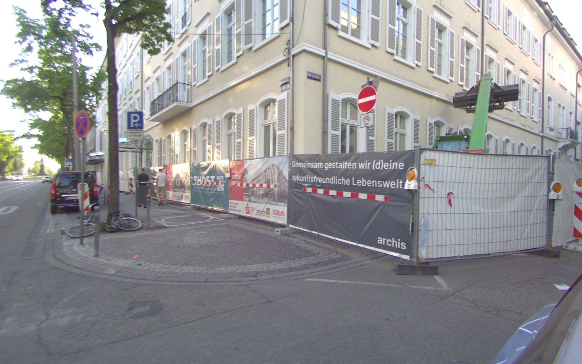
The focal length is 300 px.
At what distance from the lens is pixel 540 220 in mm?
5958

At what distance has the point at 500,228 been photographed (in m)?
5.57

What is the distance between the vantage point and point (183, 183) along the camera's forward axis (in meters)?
13.9

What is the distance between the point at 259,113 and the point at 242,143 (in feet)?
4.43

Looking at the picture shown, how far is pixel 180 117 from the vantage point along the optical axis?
1641 centimetres

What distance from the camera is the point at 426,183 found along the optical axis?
16.3 feet

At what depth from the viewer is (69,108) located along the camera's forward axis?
80.2 ft

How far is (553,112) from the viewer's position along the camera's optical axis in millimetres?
24724

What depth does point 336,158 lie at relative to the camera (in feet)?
20.9

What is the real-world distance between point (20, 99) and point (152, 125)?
855 cm

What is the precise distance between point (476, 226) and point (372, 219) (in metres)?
1.81

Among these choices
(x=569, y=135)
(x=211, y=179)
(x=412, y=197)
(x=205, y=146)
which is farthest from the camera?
(x=569, y=135)

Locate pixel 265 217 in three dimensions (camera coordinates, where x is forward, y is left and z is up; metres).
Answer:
(8.69, 0.61, -1.09)

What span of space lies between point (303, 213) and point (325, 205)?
0.78 metres

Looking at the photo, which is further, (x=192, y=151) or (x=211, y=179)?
(x=192, y=151)

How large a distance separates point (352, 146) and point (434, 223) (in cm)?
543

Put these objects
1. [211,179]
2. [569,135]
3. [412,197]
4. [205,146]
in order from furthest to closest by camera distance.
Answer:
[569,135], [205,146], [211,179], [412,197]

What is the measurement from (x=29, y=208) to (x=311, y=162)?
1494 cm

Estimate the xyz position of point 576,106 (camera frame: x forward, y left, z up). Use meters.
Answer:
(29.20, -28.06, 6.67)

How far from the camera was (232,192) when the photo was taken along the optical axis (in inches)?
409

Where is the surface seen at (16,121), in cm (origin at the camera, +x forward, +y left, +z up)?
(4673, 4207, 856)

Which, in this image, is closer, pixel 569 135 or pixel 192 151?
pixel 192 151

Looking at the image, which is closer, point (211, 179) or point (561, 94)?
point (211, 179)
